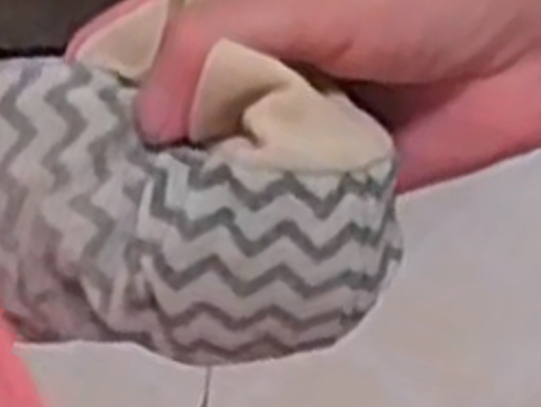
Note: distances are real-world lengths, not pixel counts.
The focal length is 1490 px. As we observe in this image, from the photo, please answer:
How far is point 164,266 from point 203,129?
0.113ft

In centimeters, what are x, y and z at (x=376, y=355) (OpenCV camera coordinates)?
(6.5, 9.4, 91.0)

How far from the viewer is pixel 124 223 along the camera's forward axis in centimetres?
33.1

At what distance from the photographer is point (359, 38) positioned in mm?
333

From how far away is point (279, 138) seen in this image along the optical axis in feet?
1.036

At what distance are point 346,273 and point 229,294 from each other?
0.026 m

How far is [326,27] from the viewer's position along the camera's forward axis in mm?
331

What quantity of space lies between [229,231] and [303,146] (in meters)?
0.025

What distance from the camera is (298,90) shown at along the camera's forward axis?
0.318m

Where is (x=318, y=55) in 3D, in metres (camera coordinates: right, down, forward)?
(0.011, -0.033, 0.334)

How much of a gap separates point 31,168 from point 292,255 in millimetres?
63

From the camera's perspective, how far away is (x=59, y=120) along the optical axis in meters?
0.342

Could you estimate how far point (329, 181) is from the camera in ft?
1.043

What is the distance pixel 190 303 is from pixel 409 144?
73 mm

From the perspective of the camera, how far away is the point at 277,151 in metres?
0.315

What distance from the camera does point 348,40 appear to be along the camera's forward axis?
333 millimetres

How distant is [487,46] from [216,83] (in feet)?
0.209

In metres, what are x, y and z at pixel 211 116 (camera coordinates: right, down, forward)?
(-0.013, -0.019, 0.332)
